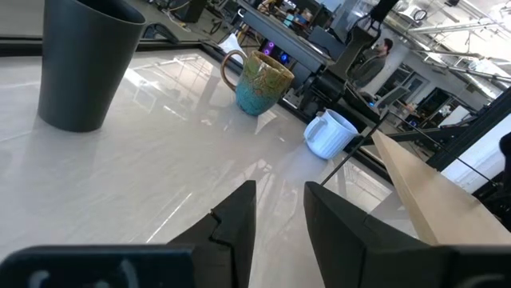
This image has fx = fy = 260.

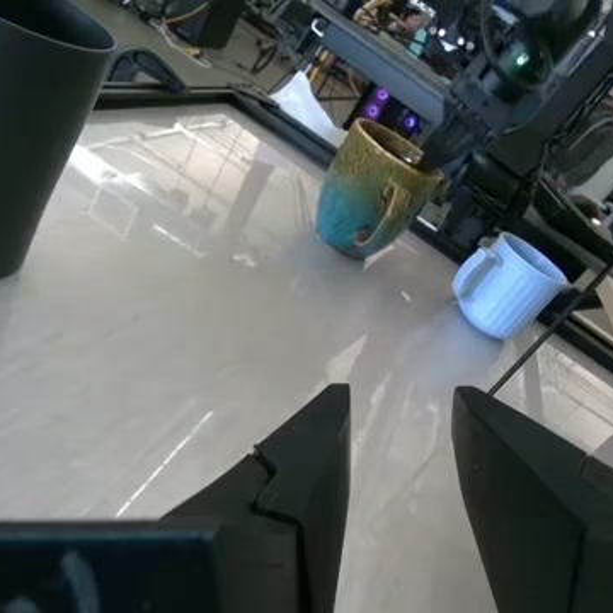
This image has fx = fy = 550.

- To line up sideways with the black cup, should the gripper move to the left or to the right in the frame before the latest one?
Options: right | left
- left
